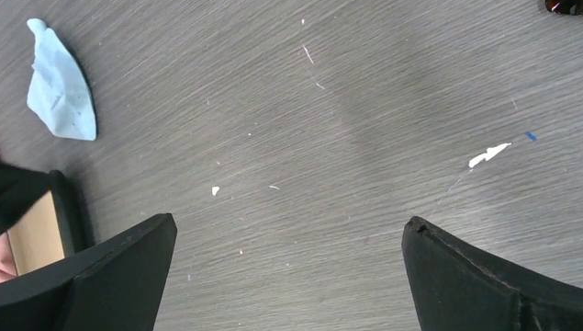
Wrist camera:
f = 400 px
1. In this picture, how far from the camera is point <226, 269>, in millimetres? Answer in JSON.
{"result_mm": 385}
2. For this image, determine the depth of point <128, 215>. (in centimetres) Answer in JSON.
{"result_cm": 43.6}
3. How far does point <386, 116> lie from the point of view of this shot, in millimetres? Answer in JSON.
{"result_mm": 289}
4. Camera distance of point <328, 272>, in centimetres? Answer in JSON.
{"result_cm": 33.5}
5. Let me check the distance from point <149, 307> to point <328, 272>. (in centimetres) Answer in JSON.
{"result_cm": 22.9}
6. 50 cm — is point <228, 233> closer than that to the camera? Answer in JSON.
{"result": true}
